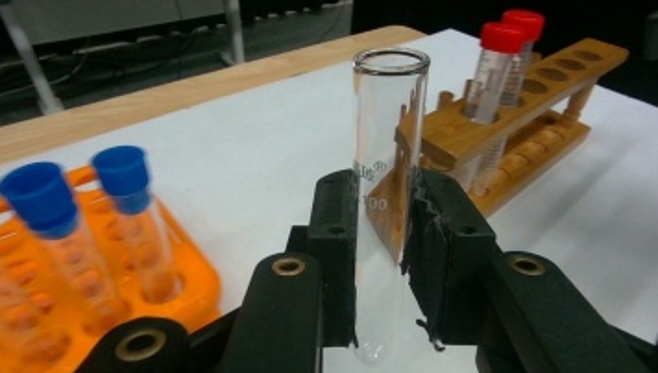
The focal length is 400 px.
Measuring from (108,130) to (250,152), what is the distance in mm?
153

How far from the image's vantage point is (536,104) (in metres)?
0.23

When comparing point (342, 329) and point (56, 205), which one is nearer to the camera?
point (342, 329)

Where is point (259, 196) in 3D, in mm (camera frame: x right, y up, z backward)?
(-49, -7, -289)

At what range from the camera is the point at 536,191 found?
1.004 feet

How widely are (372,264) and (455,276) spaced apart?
2.5 centimetres

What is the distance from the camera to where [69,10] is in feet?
4.63

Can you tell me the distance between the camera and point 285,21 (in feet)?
7.73

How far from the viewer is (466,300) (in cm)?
7.0

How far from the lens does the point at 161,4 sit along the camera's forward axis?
1593mm

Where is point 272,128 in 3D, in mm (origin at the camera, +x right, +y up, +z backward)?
(-50, 51, -359)

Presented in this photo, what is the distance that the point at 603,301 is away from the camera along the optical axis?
23.0 centimetres

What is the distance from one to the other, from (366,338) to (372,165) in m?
0.05

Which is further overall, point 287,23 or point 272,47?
point 287,23

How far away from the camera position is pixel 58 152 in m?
0.32

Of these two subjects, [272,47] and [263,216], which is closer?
[263,216]

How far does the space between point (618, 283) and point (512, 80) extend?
0.14 m
